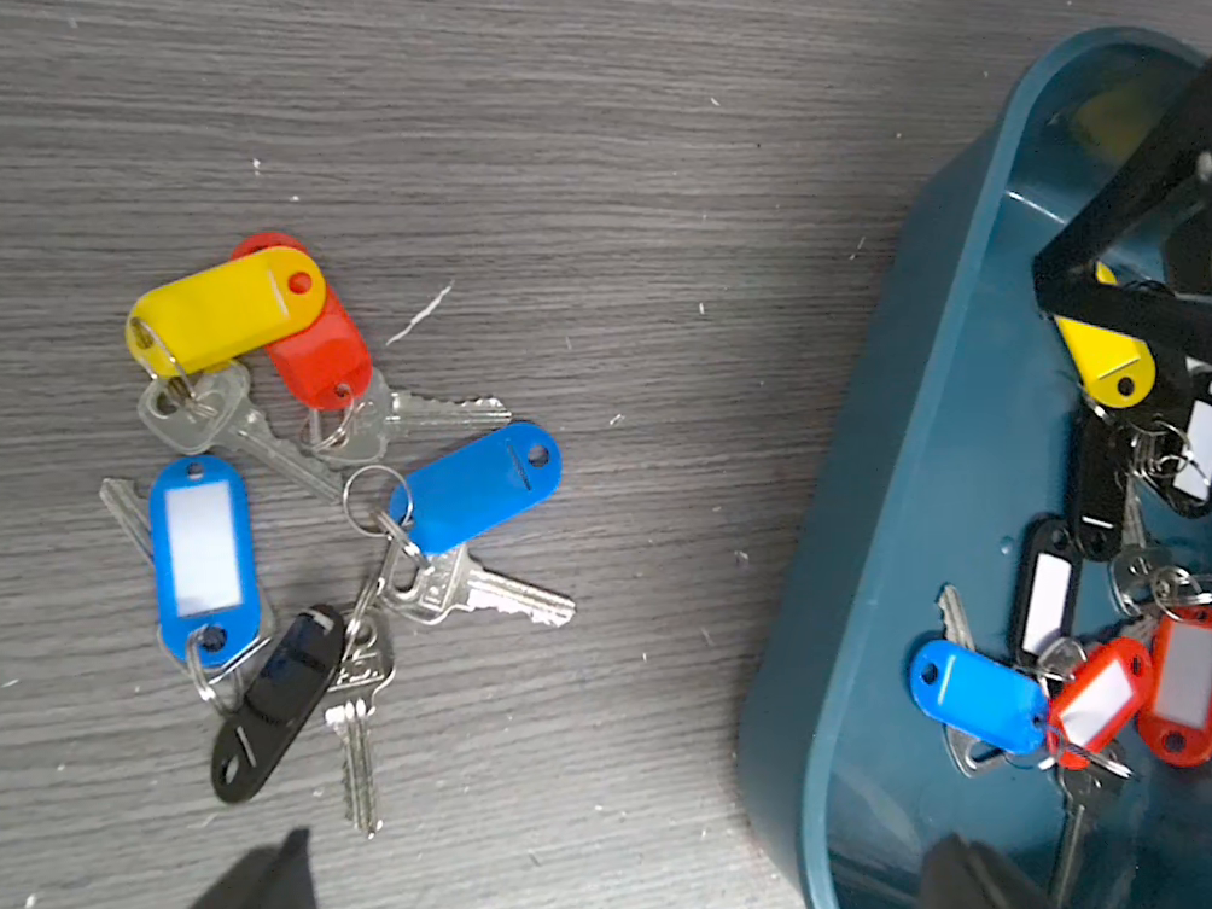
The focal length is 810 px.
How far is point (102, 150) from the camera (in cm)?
21.0
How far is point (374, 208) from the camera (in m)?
0.226
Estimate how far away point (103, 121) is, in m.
0.211
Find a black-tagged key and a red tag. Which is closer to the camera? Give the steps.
Black-tagged key: pixel (286, 688), depth ≈ 19.4 cm
Red tag: pixel (1196, 648), depth ≈ 25.8 cm
Comparison: 19.4 < 25.8
Closer to the camera: black-tagged key
